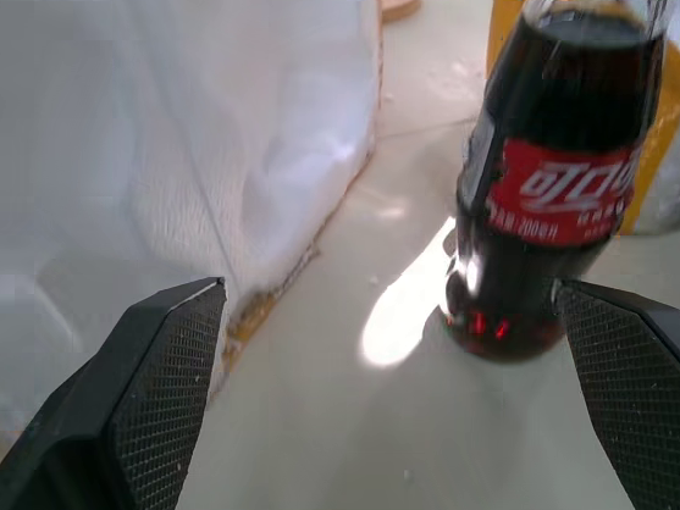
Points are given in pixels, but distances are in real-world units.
Going straight from pixel <289, 502> to pixel <220, 394> covers 5.8 centimeters.
The 3D distance between pixel <287, 171> and pixel <664, 194> comes to 18.6 centimeters.
Checking pixel <287, 171> against pixel <289, 502>, the one with less depth is pixel <289, 502>.
Relative to the camera, pixel <153, 369> sits at a depth of 6.7 centimeters.
